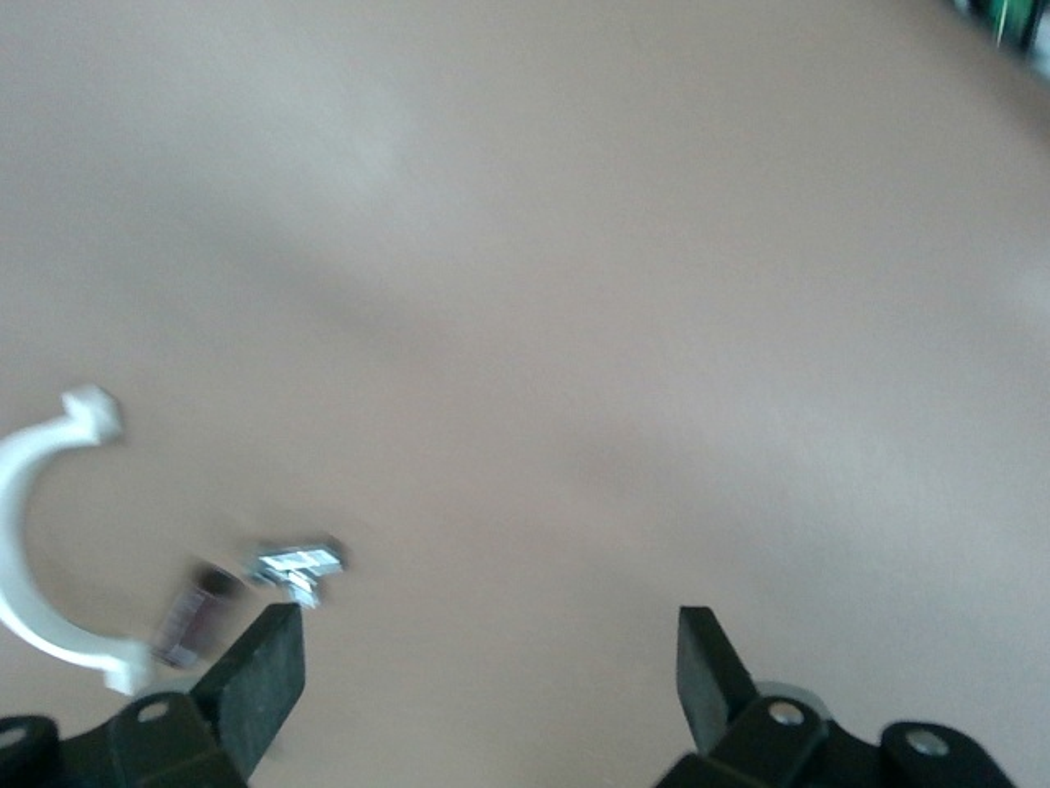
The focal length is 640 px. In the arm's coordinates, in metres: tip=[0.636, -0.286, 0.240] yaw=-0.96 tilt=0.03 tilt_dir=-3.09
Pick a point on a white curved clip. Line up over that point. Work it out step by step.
White curved clip: pixel (89, 422)
Where the gripper would land: (520, 453)
Gap right in the picture ~ -0.274 m
Gap up in the picture ~ 0.027 m
Picture right, in the arm's axes = (cos(yaw), sin(yaw)) = (cos(-0.96), sin(-0.96)) = (0.574, -0.819)
Picture up, in the arm's axes = (-sin(yaw), cos(yaw)) = (0.819, 0.574)
Move = gap right * picture right + gap up * picture up = -0.274 * (0.574, -0.819) + 0.027 * (0.819, 0.574) = (-0.135, 0.240) m
Goal = tip + move = (0.636, -0.286) + (-0.135, 0.240) = (0.501, -0.046) m
Distance to move = sqrt((-0.135)**2 + 0.240**2) = 0.275 m
Lined up before the move (within 0.02 m)? 0.275 >= 0.02, so no
